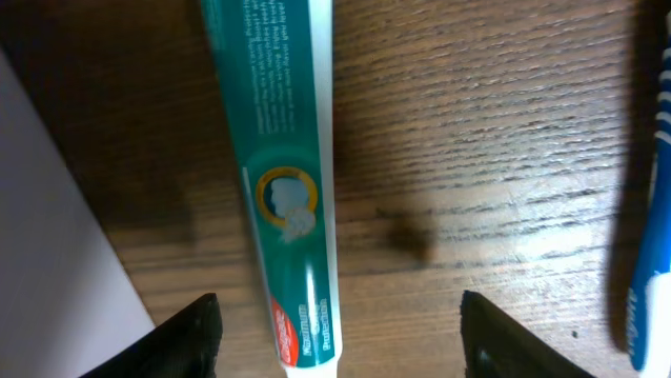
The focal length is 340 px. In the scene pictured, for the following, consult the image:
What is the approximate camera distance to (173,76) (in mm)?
93

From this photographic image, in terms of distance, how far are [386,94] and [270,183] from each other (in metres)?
0.039

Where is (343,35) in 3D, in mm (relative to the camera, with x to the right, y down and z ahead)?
(2, -39, 86)

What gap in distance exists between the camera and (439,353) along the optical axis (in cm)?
12.9

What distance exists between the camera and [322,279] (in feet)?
0.313

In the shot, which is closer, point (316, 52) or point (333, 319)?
point (316, 52)

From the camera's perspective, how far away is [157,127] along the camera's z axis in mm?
99

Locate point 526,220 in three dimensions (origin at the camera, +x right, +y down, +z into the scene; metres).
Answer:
(0.058, 0.010, 0.104)

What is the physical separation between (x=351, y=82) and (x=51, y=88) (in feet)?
0.283

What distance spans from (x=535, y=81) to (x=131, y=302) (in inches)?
5.72

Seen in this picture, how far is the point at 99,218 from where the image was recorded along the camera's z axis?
113 mm

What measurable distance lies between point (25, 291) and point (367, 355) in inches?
4.30

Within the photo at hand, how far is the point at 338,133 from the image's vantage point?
9.7cm

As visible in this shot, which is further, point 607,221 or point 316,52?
point 607,221

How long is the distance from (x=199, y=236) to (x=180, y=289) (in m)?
0.026

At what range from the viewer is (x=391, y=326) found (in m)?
0.125

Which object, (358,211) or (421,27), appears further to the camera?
(358,211)

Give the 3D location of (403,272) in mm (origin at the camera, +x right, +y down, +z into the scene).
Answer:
(23, 28, 115)

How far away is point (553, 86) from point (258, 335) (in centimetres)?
12.7

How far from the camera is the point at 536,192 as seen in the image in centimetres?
10.0

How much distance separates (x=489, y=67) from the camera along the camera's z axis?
8.7 centimetres
